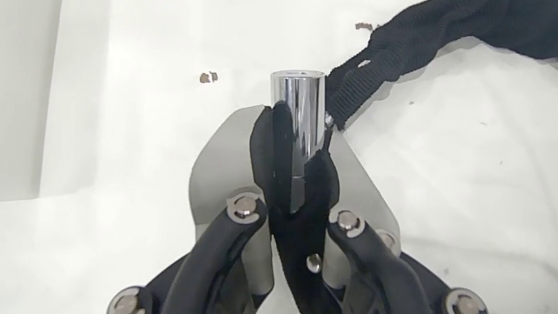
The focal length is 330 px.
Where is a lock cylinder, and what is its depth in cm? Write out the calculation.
Position in the image: (298, 101)
Edge pixels: (296, 69), (299, 175)
Size in the image = √((299 - 296)² + (175 - 69)²) = 106 px
Actual size ≈ 3.6 cm
Distance from the camera = focal length × actual size / size in the image = 330 × 3.6 / 106 = 11.2 cm
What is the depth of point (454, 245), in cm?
13.0
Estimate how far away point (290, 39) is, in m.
0.160
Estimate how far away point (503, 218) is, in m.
0.129
